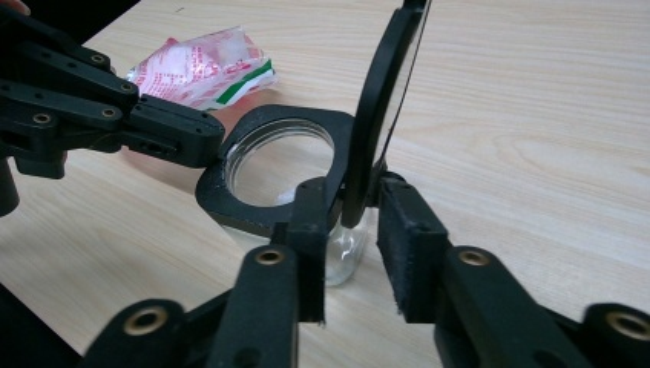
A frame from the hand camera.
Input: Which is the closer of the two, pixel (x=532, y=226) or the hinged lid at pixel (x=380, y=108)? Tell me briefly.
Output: Should be the hinged lid at pixel (x=380, y=108).
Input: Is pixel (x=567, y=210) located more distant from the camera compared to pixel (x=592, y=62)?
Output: no
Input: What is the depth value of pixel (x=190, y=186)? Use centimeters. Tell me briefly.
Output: 28.2 centimeters.
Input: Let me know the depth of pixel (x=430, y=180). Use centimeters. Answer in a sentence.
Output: It's 23.6 centimeters away.
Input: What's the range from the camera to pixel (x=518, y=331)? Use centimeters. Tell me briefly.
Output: 5.0 centimeters.
